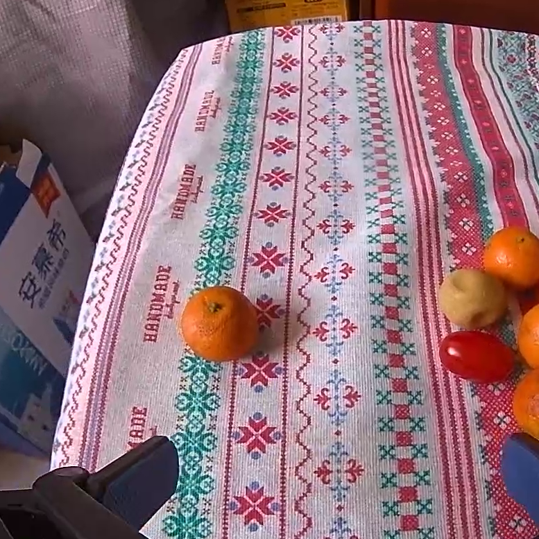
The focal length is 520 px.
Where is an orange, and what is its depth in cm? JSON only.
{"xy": [219, 327], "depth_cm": 19.6}
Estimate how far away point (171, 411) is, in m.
0.200
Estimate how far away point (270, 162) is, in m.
0.279
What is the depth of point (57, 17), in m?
0.362
